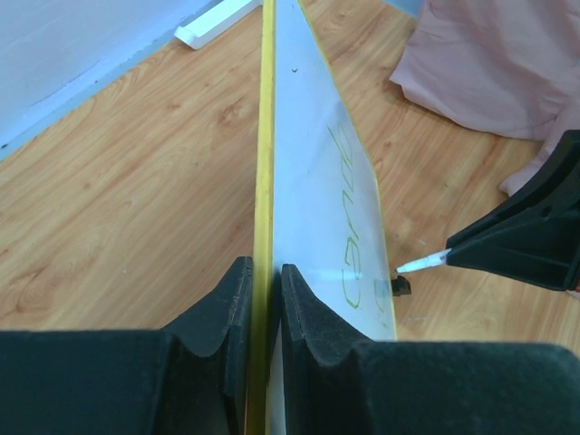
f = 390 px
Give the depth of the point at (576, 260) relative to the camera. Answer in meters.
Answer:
I'd say 0.269 meters.
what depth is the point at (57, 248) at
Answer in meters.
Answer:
The point at (57, 248) sits about 0.386 meters away.
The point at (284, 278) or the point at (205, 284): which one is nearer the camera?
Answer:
The point at (284, 278), by the look of it.
